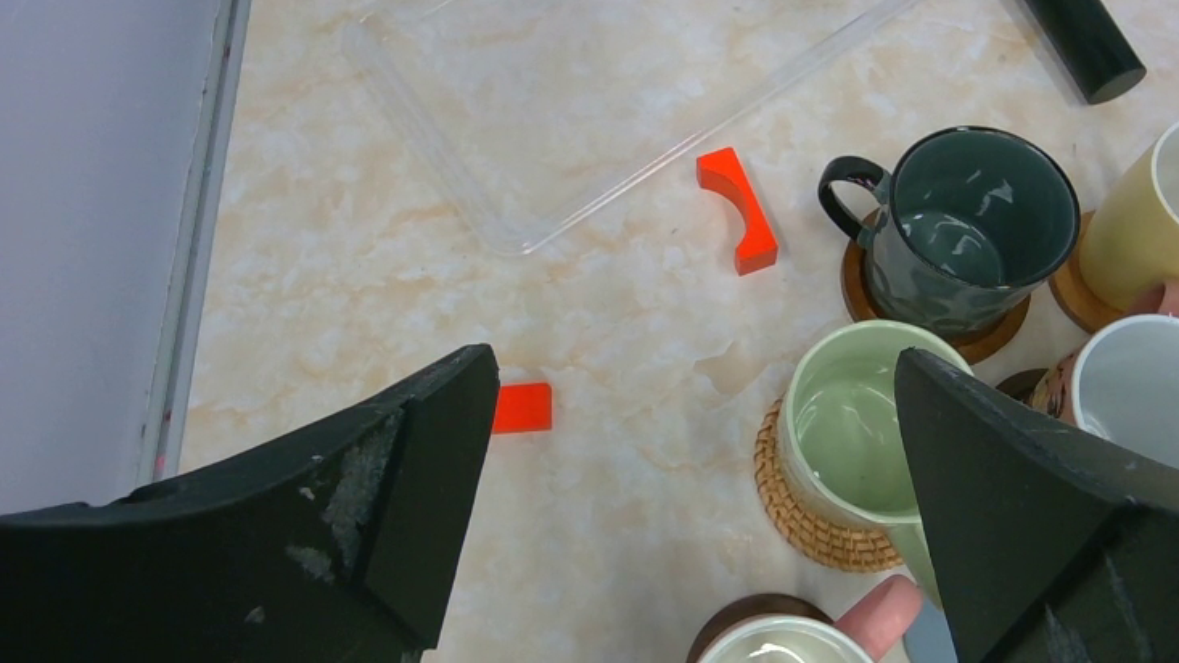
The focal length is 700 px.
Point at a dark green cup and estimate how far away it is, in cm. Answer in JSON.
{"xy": [970, 237], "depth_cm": 41.3}
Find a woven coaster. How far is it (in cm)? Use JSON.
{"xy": [846, 549], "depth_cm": 35.9}
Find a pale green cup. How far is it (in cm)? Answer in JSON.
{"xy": [842, 454], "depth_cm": 37.3}
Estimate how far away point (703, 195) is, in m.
0.45
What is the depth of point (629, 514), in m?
0.38
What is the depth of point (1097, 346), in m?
0.29
